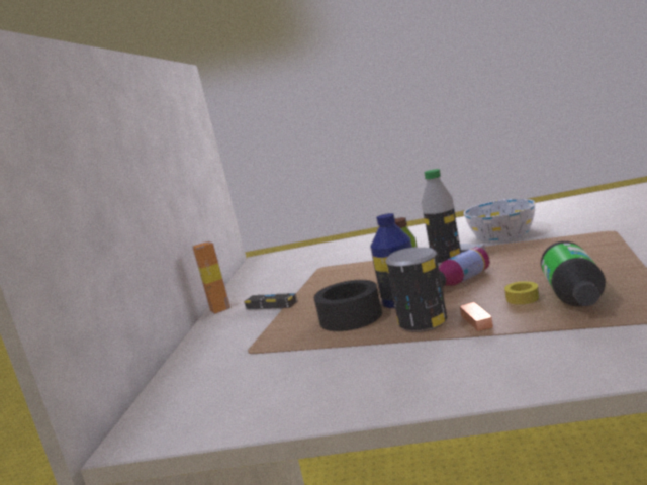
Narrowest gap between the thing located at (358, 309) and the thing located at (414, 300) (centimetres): 4
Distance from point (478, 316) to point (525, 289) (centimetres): 13
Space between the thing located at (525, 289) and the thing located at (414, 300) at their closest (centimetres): 10
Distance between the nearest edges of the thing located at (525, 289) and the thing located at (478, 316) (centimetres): 6
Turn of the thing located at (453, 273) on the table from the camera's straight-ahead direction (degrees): 57
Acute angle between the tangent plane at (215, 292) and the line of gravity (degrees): 0
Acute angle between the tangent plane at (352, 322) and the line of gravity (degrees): 0
